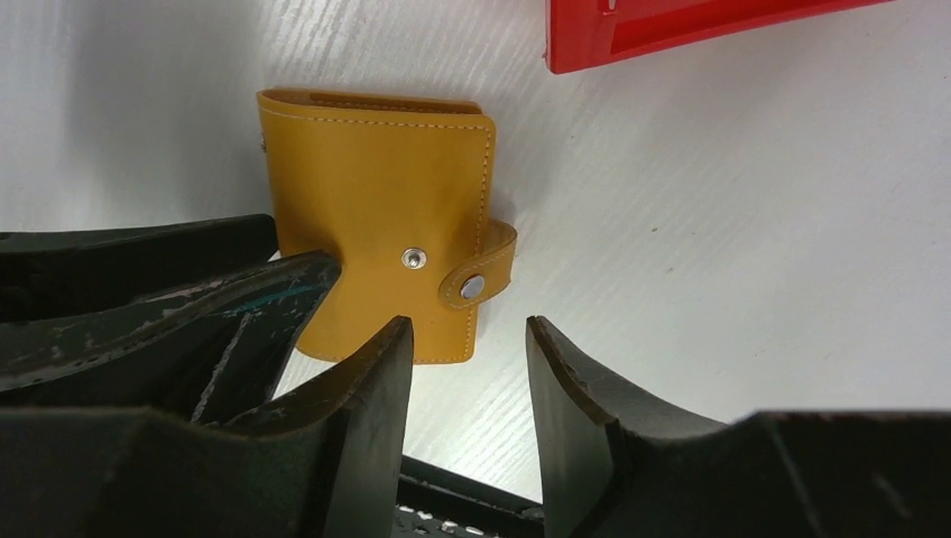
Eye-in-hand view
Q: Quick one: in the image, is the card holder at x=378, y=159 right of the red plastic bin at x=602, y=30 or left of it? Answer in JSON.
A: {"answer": "left"}
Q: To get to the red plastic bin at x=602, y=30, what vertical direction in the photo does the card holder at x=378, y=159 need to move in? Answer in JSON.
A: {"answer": "up"}
